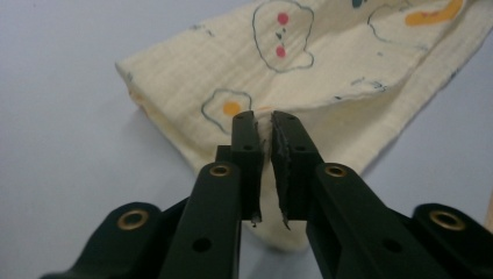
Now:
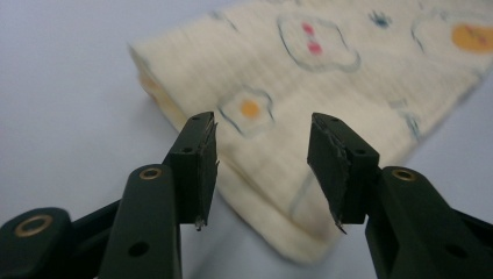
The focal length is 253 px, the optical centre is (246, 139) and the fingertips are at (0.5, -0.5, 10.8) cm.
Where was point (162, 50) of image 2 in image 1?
[146, 63]
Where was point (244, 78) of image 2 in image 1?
[223, 81]
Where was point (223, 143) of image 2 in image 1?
[208, 142]
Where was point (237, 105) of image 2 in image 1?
[219, 106]
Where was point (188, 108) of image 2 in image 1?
[172, 115]
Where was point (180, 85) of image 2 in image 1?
[163, 94]
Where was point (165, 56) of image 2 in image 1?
[149, 68]
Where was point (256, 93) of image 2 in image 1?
[235, 93]
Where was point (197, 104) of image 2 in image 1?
[180, 109]
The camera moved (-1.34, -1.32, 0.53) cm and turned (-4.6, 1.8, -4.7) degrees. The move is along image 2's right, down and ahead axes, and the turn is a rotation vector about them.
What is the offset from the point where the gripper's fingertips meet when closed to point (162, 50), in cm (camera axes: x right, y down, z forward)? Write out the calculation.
Same point in image 1: (146, 63)
Lens distortion: small
Corrected for the turn = (146, 63) rotated by (4.6, -1.8, 4.7) degrees = (141, 30)
Shift in x = 141 - 162 = -21 px
Pixels from centre = 141 - 246 = -105 px
Depth = (focal length * move right - pixels from centre * move ahead) / shift = (253 * (-1.34) - (-105) * 0.53) / (-21) = (-339.02 - (-55.65)) / (-21) = -283.37 / (-21) = 13.5 cm
Right of the camera = (x - centre x) * depth / focal length = (162 - 246) * 13.5 / 253 = -4.5 cm
Down from the camera = (y - centre y) * depth / focal length = (50 - 139) * 13.5 / 253 = -4.7 cm
Offset = (right, down, depth) - fingertips = (-4.5, -4.7, 13.5) - (0.5, -0.5, 10.8) = (-5.0, -4.2, 2.7) cm
Between the fingers? no
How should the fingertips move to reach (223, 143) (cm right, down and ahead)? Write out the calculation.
Same point in image 1: (208, 142)
Lens distortion: small
Corrected for the turn = (208, 142) rotated by (4.6, -1.8, 4.7) degrees = (200, 118)
Shift in y = 118 - 143 = -25 px
Pixels from centre = 118 - 139 = -21 px
Depth = (focal length * move down - pixels from centre * move ahead) / shift = (253 * (-1.32) - (-21) * 0.53) / (-25) = (-333.96 - (-11.13)) / (-25) = -322.83 / (-25) = 12.9 cm
Right of the camera = (x - centre x) * depth / focal length = (223 - 246) * 12.9 / 253 = -1.2 cm
Down from the camera = (y - centre y) * depth / focal length = (143 - 139) * 12.9 / 253 = 0.2 cm
Offset = (right, down, depth) - fingertips = (-1.2, 0.2, 12.9) - (0.5, -0.5, 10.8) = (-1.7, 0.7, 2.1) cm
Between the fingers? no
